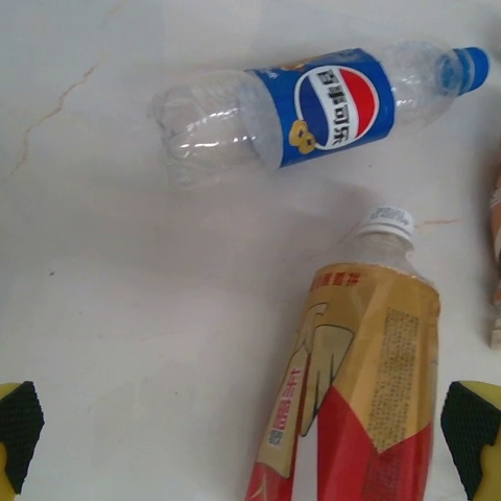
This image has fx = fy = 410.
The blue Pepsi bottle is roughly 2 in across.
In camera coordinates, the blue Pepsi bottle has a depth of 9 in.
